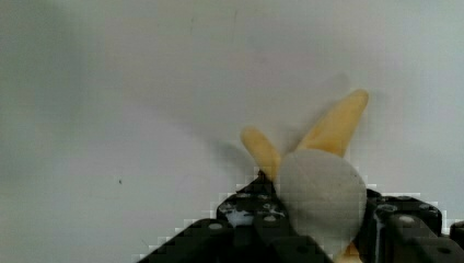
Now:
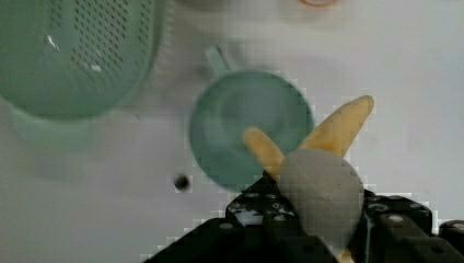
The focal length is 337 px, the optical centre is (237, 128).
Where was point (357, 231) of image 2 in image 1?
on the gripper
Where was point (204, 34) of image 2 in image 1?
out of view
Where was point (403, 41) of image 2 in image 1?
out of view
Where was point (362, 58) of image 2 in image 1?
out of view
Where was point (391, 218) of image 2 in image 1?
on the gripper
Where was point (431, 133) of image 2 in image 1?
out of view
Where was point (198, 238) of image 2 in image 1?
on the gripper
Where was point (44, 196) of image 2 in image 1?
hidden
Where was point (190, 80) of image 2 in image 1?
out of view
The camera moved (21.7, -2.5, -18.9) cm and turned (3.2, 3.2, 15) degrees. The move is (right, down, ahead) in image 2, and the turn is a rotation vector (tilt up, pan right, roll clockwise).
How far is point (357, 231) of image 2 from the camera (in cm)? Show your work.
Same point in image 1: it moves with the camera, so can't triangulate
Depth by eye ≈ 13.2 cm
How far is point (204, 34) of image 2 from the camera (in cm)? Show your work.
Same point in image 1: out of view, so can't triangulate
Depth by eye ≈ 39.7 cm
